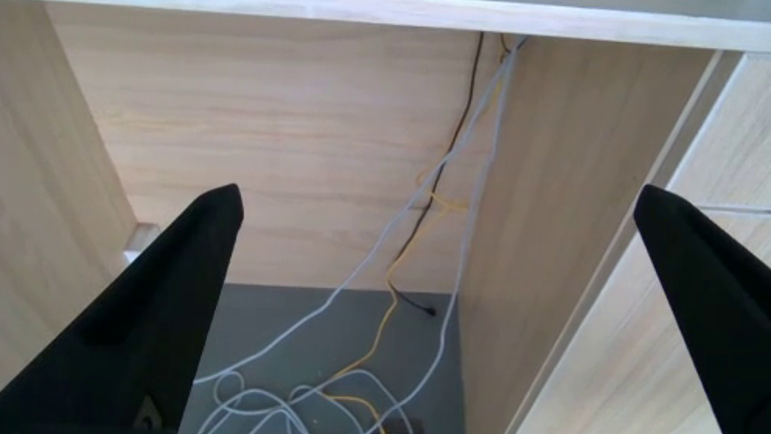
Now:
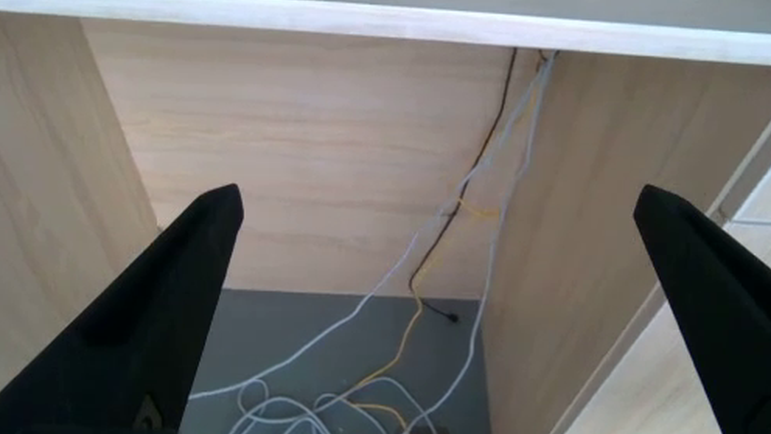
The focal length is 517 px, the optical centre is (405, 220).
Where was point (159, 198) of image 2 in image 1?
[134, 191]
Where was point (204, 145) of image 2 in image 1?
[176, 137]
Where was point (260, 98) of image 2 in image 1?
[229, 90]
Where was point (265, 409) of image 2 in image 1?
[240, 401]
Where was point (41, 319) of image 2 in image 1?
[7, 308]
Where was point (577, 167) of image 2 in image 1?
[535, 157]
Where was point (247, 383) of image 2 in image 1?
[223, 375]
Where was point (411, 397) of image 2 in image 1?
[385, 389]
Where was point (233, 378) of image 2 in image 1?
[209, 370]
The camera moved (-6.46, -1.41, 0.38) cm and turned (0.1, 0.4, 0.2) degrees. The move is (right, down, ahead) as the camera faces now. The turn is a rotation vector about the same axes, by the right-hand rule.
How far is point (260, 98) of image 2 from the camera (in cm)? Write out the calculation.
In image 1: (229, 90)
Lens distortion: small
Corrected for the turn = (229, 90) rotated by (-0.1, -0.4, -0.2) degrees = (225, 91)
Parallax in x = 225 − 260 = -35 px
Pixels from centre = 225 − 405 = -180 px
Depth = (focal length × move right − pixels from centre × move ahead) ÷ parallax = (517 × (-6.46) − (-180) × 0.38) ÷ (-35) = (-3339.82 − (-68.4)) ÷ (-35) = -3271.42 ÷ (-35) = 93.5 cm
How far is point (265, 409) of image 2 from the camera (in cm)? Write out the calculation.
In image 1: (240, 401)
Lens distortion: small
Corrected for the turn = (240, 401) rotated by (-0.1, -0.4, -0.2) degrees = (237, 403)
Parallax in x = 237 − 265 = -28 px
Pixels from centre = 237 − 405 = -168 px
Depth = (focal length × move right − pixels from centre × move ahead) ÷ parallax = (517 × (-6.46) − (-168) × 0.38) ÷ (-28) = (-3339.82 − (-63.84)) ÷ (-28) = -3275.98 ÷ (-28) = 117.0 cm
